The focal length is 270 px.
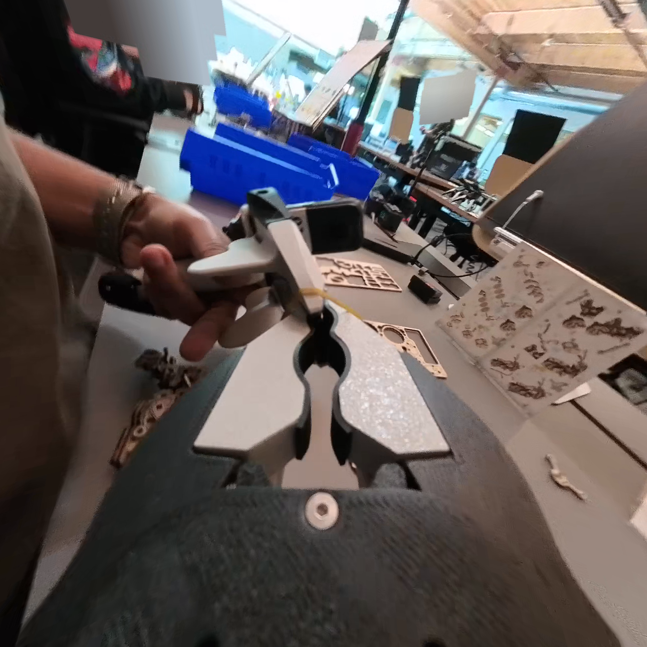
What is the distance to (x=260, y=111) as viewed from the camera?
138.2 cm

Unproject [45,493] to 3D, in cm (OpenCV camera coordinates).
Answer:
(-14.0, 8.6, 13.7)

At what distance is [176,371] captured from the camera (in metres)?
0.208

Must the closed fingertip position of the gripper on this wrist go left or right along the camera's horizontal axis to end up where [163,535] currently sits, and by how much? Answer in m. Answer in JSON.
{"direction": "left", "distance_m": 0.027}

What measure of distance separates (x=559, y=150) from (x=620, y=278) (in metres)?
0.236

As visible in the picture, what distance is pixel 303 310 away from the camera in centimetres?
11.7

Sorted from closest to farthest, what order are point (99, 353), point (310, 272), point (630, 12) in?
1. point (310, 272)
2. point (99, 353)
3. point (630, 12)

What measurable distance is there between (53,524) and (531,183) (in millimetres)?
638

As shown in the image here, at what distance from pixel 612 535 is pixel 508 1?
739.5 cm

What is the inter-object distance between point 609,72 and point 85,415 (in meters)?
7.264

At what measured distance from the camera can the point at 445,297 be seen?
1.837 feet

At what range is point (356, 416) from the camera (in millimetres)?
72

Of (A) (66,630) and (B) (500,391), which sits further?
(B) (500,391)

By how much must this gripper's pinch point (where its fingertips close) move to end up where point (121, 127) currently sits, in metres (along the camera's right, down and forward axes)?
(-0.619, -0.586, 0.680)

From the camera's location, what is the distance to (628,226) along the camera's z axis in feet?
1.095

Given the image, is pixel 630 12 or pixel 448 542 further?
pixel 630 12

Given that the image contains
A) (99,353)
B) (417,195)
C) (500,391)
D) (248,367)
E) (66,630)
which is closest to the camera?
(66,630)

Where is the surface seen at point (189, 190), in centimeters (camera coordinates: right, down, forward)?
(-26.1, -25.9, 52.8)

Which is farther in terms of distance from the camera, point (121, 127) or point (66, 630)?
point (121, 127)

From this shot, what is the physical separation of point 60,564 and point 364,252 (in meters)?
0.586

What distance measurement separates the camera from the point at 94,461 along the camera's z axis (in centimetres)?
16.8

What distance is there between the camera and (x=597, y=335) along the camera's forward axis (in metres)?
0.314

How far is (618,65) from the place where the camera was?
13.291 ft

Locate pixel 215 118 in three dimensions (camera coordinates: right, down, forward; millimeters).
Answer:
(-476, -908, 1200)

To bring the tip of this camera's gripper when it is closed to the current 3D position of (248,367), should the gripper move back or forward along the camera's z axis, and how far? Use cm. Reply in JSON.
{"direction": "back", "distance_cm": 6.5}

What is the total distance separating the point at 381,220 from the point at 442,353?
54.5 cm

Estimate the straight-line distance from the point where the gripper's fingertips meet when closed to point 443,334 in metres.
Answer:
0.346
